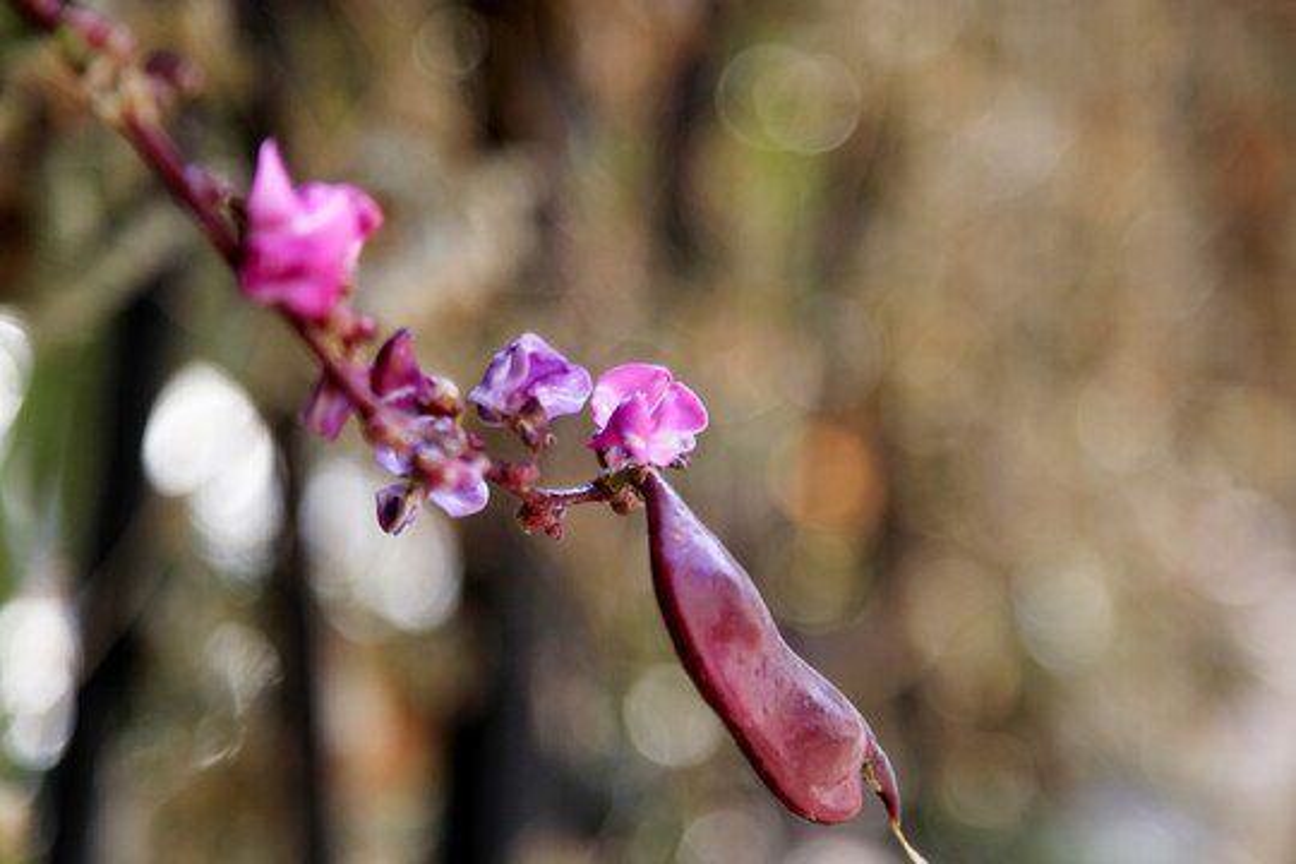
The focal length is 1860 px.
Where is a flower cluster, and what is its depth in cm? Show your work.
Location: (421, 402)
Opposite edges: (243, 248), (627, 507)
Apparent span = sqrt((627 - 243)**2 + (507 - 248)**2) = 463 px
Real span ~ 6.3 cm
Depth = focal length * real span / apparent span = 1860 * 6.3 / 463 = 25.3 cm
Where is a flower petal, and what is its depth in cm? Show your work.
Location: (529, 382)
Opposite edges: (469, 394), (589, 373)
Apparent span = sqrt((589 - 469)**2 + (394 - 373)**2) = 122 px
Real span ~ 1.8 cm
Depth = focal length * real span / apparent span = 1860 * 1.8 / 122 = 27.4 cm
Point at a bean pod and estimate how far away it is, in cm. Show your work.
Location: (762, 673)
Opposite edges: (642, 481), (910, 850)
Apparent span = sqrt((910 - 642)**2 + (850 - 481)**2) = 456 px
Real span ~ 6.0 cm
Depth = focal length * real span / apparent span = 1860 * 6.0 / 456 = 24.5 cm
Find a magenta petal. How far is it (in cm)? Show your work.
Location: (301, 238)
Opposite edges: (277, 147), (301, 318)
Apparent span = sqrt((301 - 277)**2 + (318 - 147)**2) = 173 px
Real span ~ 2.3 cm
Depth = focal length * real span / apparent span = 1860 * 2.3 / 173 = 24.7 cm
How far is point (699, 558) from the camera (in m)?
0.24
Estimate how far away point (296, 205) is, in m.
0.25
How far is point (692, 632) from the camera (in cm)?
23.6
